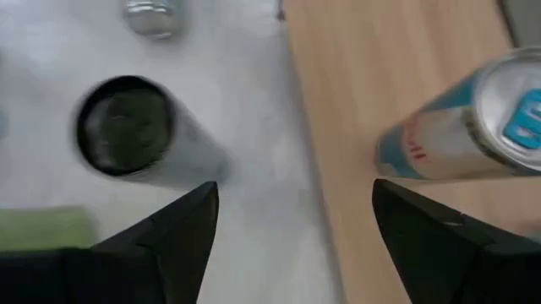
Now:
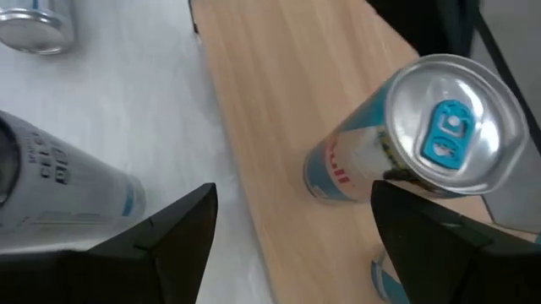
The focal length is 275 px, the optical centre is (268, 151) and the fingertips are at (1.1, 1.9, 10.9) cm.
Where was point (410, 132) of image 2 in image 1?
[495, 116]
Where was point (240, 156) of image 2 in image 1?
[315, 135]
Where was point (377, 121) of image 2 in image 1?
[464, 102]
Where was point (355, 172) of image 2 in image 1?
[433, 149]
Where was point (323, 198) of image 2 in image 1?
[392, 176]
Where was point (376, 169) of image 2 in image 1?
[456, 145]
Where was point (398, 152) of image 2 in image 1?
[482, 131]
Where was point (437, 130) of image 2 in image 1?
[523, 115]
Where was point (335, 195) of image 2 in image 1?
[406, 173]
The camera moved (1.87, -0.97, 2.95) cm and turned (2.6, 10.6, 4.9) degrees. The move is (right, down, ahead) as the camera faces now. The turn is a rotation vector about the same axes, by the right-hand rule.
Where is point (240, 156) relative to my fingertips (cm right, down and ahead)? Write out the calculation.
Match in image 1: (315, 135)
Lens distortion: small
With the camera's turn undone = (315, 135) rotated by (-2.6, -10.6, -4.9) degrees = (263, 146)
Disparity in x = 263 - 240 = 23 px
Pixels from centre = 263 - 268 = -5 px
Depth = (focal length * move right - pixels from centre * move ahead) / disparity = (275 * 1.87 - (-5) * 2.95) / 23 = (514.25 - (-14.75)) / 23 = 529 / 23 = 23.0 cm
Right of the camera = (x - centre x) * depth / focal length = (240 - 268) * 23.0 / 275 = -2.3 cm
Down from the camera = (y - centre y) * depth / focal length = (156 - 151) * 23.0 / 275 = 0.4 cm
From the fingertips = (right, down, depth) - fingertips = (-2.3, 0.4, 23.0) - (1.1, 1.9, 10.9) = (-3.4, -1.5, 12.1) cm
Would closing now pinch that exact spot? no
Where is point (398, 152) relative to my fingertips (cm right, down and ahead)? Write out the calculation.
Match in image 1: (482, 131)
Lens distortion: small
With the camera's turn undone = (482, 131) rotated by (-2.6, -10.6, -4.9) degrees = (408, 131)
Disparity in y = 131 - 152 = -21 px
Pixels from centre = 131 - 151 = -20 px
Depth = (focal length * move down - pixels from centre * move ahead) / disparity = (275 * (-0.97) - (-20) * 2.95) / (-21) = (-266.75 - (-59)) / (-21) = -207.75 / (-21) = 9.9 cm
Right of the camera = (x - centre x) * depth / focal length = (398 - 268) * 9.9 / 275 = 4.7 cm
Down from the camera = (y - centre y) * depth / focal length = (152 - 151) * 9.9 / 275 = 0.0 cm
From the fingertips = (right, down, depth) - fingertips = (4.7, 0.0, 9.9) - (1.1, 1.9, 10.9) = (3.6, -1.9, -1.0) cm
Would closing now pinch that exact spot? no
